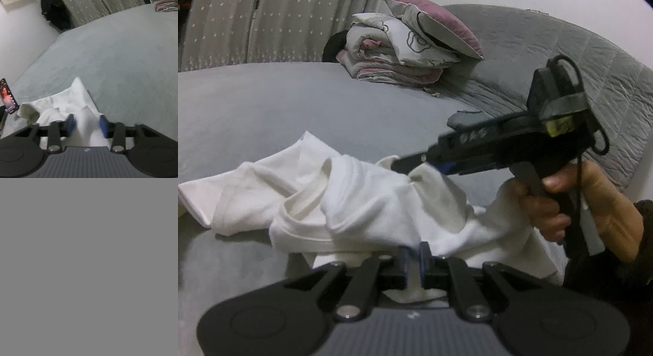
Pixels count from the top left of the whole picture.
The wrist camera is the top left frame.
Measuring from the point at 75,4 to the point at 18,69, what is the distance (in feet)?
6.02

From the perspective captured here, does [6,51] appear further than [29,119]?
Yes

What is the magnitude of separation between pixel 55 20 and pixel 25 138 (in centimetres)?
260.2

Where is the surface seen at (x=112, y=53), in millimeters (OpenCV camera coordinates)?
(87, -130, 387)

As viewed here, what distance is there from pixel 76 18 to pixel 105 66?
2448 millimetres

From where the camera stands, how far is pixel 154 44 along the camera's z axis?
0.994 feet

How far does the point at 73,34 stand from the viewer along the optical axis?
1.18m

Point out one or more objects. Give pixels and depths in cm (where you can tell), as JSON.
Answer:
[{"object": "phone", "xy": [7, 94], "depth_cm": 39.7}, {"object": "white T-shirt", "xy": [70, 98]}]

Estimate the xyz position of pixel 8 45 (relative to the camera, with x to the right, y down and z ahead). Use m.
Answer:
(-1.434, -0.786, 1.460)

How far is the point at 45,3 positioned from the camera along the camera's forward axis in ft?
5.68

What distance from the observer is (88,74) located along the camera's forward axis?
1.216ft

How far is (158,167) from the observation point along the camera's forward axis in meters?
0.04

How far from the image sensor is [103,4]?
70.23 inches

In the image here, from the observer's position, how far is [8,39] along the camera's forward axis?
4.710 ft

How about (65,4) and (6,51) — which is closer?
(6,51)

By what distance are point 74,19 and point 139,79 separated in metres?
2.61

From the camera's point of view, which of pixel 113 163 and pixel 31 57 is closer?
pixel 113 163

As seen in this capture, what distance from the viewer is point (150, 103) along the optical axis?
184 mm
